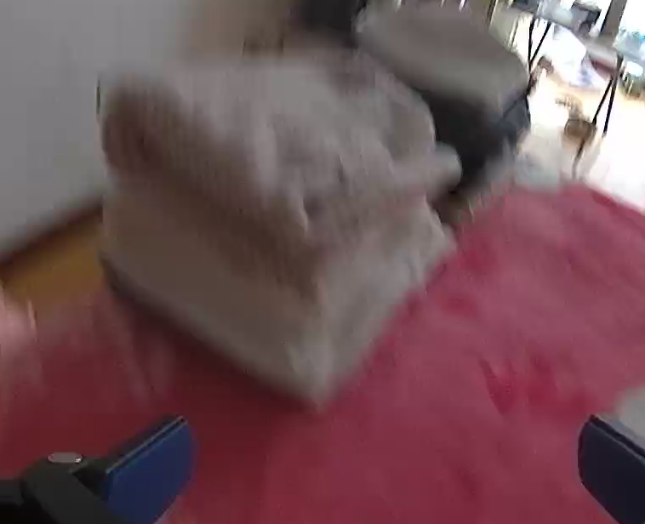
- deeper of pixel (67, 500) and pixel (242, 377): pixel (242, 377)
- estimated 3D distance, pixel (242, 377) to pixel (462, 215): 39.6 centimetres
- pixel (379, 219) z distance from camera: 55.6 centimetres
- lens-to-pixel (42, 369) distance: 56.8 centimetres
